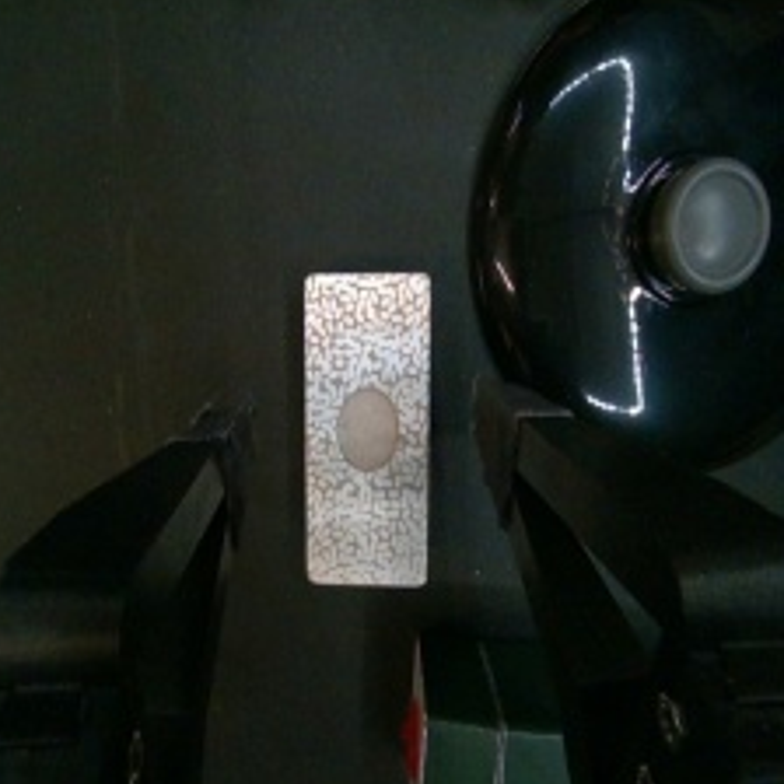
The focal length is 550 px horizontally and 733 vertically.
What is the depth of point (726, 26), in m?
0.17
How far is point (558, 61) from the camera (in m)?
0.17
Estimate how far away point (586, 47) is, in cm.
16.7
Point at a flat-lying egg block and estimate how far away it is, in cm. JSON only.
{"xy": [369, 432], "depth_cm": 16.8}
